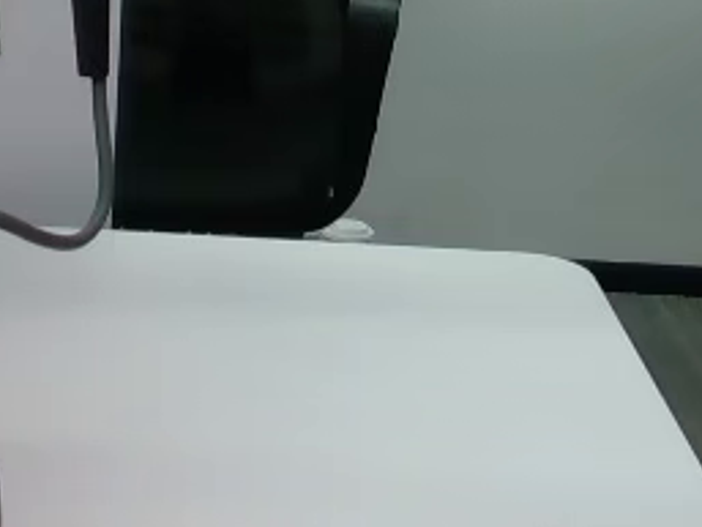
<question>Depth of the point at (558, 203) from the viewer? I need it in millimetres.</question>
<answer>2837 mm</answer>
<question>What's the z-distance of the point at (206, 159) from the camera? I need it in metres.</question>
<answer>2.070 m</answer>
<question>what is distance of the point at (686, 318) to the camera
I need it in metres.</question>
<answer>2.954 m</answer>
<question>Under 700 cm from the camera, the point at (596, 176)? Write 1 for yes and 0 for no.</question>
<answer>1</answer>
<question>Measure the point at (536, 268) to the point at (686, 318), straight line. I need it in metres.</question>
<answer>2.248 m</answer>
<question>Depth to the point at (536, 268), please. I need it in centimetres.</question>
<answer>76.7 cm</answer>
